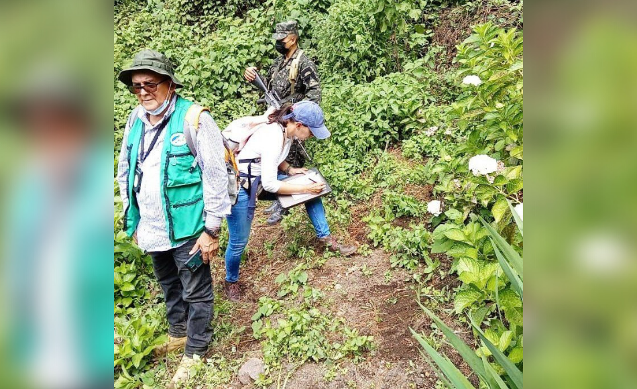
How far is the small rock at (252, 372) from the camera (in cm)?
287.1
